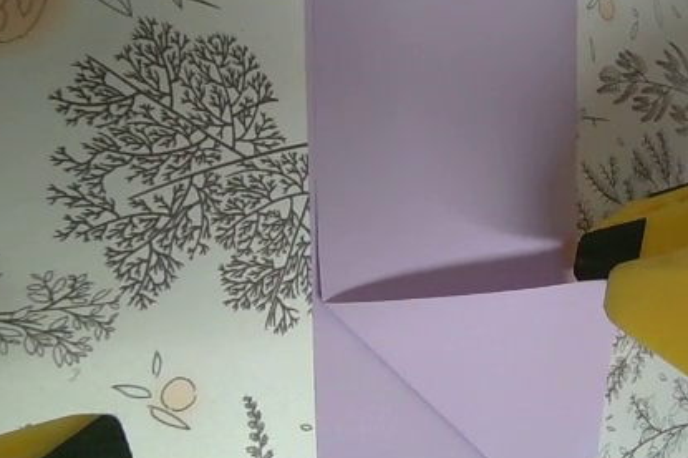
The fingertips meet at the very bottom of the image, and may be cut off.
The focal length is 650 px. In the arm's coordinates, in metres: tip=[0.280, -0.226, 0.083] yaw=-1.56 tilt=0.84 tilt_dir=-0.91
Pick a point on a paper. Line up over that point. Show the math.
Paper: pixel (463, 352)
Where the gripper would land: (239, 362)
Offset right in the image ≈ 0.069 m
Offset up in the image ≈ -0.008 m
Image right, in the arm's axes = (cos(yaw), sin(yaw)) = (cos(-1.56), sin(-1.56)) = (0.011, -1.000)
Image up, in the arm's axes = (-sin(yaw), cos(yaw)) = (1.000, 0.011)
Move = offset right * image right + offset up * image up = 0.069 * (0.011, -1.000) + (-0.008) * (1.000, 0.011) = (-0.007, -0.069) m
Target = tip + move = (0.280, -0.226) + (-0.007, -0.069) = (0.273, -0.295) m
Distance to move = sqrt((-0.007)^2 + (-0.069)^2) = 0.069 m
Already lined up (within 0.02 m)? 0.069 >= 0.02, so no
